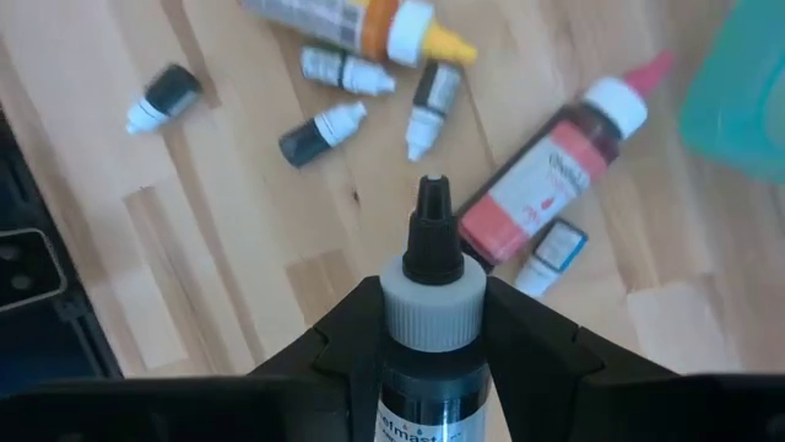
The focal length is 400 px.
Would 'it's to the left of the dark food coloring bottle near (173, 91)' be a correct hint for locating the white cap near (608, 96) in this photo? Return JSON.
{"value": "no"}
If my eyes are on the dark food coloring bottle near (173, 91) and I'm where the camera is, should I glance right or left to spot the white cap near (608, 96)? Return JSON.
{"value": "right"}
